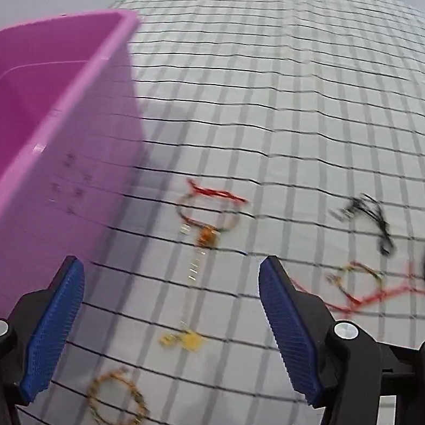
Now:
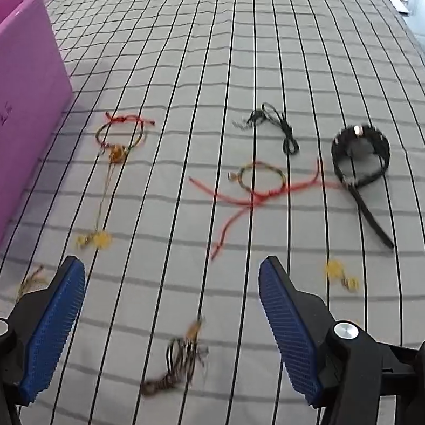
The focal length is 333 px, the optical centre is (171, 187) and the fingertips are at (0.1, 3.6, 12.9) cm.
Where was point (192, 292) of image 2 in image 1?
[284, 401]
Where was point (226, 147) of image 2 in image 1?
[324, 241]
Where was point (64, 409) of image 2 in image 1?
out of view
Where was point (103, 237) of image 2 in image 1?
[192, 337]
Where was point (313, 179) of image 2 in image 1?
[404, 283]
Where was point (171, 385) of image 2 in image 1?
out of view
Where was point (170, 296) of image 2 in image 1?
[262, 405]
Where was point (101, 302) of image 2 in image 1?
[191, 408]
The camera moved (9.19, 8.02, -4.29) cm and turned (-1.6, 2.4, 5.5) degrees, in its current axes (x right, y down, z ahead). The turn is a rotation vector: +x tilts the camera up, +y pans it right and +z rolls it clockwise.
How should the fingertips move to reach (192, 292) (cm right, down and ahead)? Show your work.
Match in image 1: (284, 401)
Lens distortion: too large to triangulate
Depth ≈ 29.2 cm
Right of the camera ≈ 2.0 cm
Down from the camera ≈ 9.5 cm
Offset = (right, down, depth) - fingertips = (2.0, 9.5, 29.2) - (0.1, 3.6, 12.9) = (1.9, 5.9, 16.3) cm
Is that point where the fingertips would close? no
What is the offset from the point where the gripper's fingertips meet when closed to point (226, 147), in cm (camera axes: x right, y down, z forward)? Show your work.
Match in image 1: (324, 241)
Lens distortion: too large to triangulate
Depth ≈ 37.8 cm
Right of the camera ≈ 6.4 cm
Down from the camera ≈ -4.6 cm
Offset = (right, down, depth) - fingertips = (6.4, -4.6, 37.8) - (0.1, 3.6, 12.9) = (6.3, -8.2, 24.9) cm
Is that point where the fingertips would close? no
